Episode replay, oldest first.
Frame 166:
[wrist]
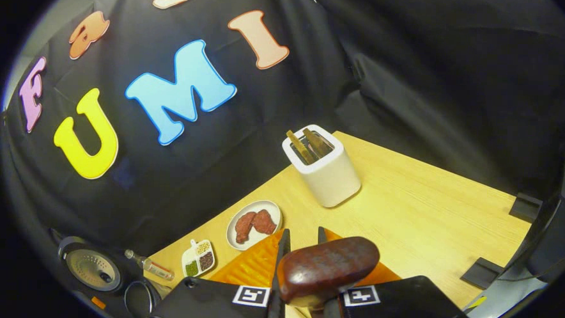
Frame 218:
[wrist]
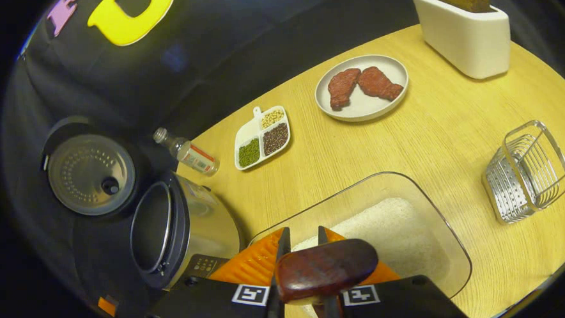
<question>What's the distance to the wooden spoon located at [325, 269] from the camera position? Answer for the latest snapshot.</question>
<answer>around 69mm</answer>
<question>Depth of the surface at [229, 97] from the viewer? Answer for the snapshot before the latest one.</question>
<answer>around 754mm</answer>
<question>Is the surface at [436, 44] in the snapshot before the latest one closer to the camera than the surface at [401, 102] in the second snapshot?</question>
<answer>no</answer>
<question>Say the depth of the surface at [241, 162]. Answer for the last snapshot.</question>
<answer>around 474mm</answer>
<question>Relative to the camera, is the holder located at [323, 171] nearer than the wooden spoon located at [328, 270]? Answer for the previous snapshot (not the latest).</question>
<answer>no</answer>
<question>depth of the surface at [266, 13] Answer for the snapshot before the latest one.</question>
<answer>around 707mm</answer>
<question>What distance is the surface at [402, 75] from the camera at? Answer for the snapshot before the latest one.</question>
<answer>around 697mm</answer>
